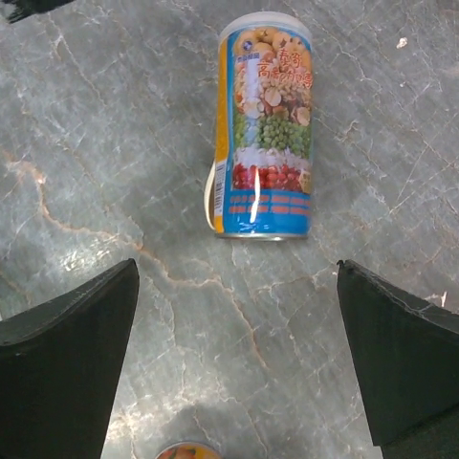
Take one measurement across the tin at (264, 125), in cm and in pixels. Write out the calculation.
Real size ≈ 6.4 cm
Endpoints: (216, 124), (311, 127)
Size in the image = √((311 - 216)² + (127 - 124)²) = 95 px
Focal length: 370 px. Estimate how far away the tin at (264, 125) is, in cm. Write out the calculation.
Depth = focal length · real size / size in the image = 370 · 6.4 / 95 = 24.9 cm
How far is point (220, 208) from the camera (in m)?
0.24
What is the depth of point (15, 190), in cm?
29.8
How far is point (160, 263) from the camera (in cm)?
29.3
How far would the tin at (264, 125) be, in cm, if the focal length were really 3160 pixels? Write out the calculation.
Depth = focal length · real size / size in the image = 3160 · 6.4 / 95 = 212.9 cm
